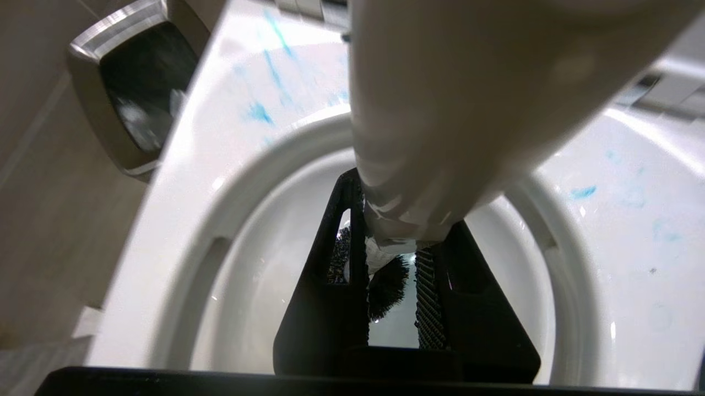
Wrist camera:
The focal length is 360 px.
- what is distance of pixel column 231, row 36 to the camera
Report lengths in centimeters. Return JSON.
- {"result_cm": 27.3}
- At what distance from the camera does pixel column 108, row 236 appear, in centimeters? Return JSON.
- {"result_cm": 61.8}
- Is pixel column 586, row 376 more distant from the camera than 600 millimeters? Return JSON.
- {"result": false}
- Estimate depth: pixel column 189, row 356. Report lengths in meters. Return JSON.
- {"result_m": 0.273}
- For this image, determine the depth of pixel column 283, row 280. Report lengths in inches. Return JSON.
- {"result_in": 13.7}
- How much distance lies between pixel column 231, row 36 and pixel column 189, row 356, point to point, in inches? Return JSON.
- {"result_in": 9.9}
